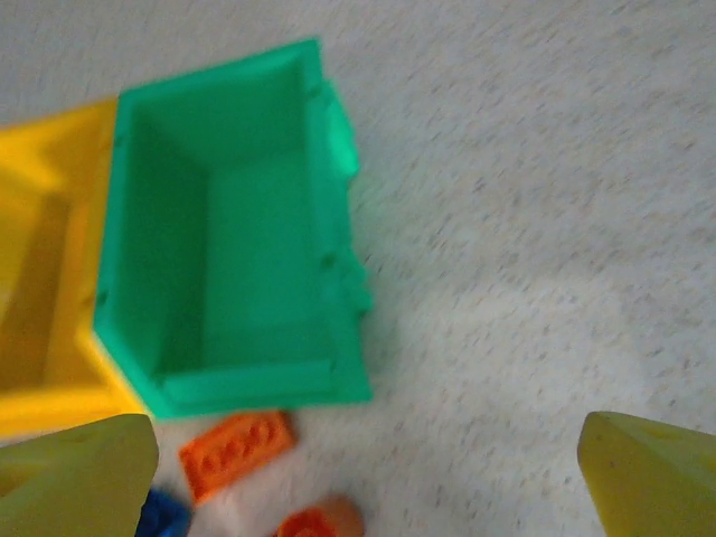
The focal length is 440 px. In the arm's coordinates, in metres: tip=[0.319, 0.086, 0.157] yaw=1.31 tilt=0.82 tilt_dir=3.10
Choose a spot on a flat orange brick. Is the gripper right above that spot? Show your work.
Flat orange brick: pixel (236, 451)
Where the gripper would land: (432, 429)
Error right in the image ≈ -0.108 m
Error up in the image ≈ -0.011 m
Image right, in the arm's axes = (cos(yaw), sin(yaw)) = (cos(1.31), sin(1.31)) = (0.258, 0.966)
Image up, in the arm's axes = (-sin(yaw), cos(yaw)) = (-0.966, 0.258)
Move = error right * image right + error up * image up = -0.108 * (0.258, 0.966) + (-0.011) * (-0.966, 0.258) = (-0.017, -0.107) m
Goal = tip + move = (0.319, 0.086) + (-0.017, -0.107) = (0.302, -0.021) m
Length of the move = sqrt((-0.017)^2 + (-0.107)^2) = 0.108 m
Lined up (within 0.02 m)? 0.108 >= 0.02, so no
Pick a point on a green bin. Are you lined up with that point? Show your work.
Green bin: pixel (225, 235)
Where the gripper would land: (432, 429)
Error right in the image ≈ -0.128 m
Error up in the image ≈ 0.122 m
Image right, in the arm's axes = (cos(yaw), sin(yaw)) = (cos(1.31), sin(1.31)) = (0.258, 0.966)
Image up, in the arm's axes = (-sin(yaw), cos(yaw)) = (-0.966, 0.258)
Move = error right * image right + error up * image up = -0.128 * (0.258, 0.966) + 0.122 * (-0.966, 0.258) = (-0.151, -0.092) m
Goal = tip + move = (0.319, 0.086) + (-0.151, -0.092) = (0.168, -0.006) m
Length of the move = sqrt((-0.151)^2 + (-0.092)^2) = 0.177 m
Lined up (within 0.02 m)? 0.177 >= 0.02, so no
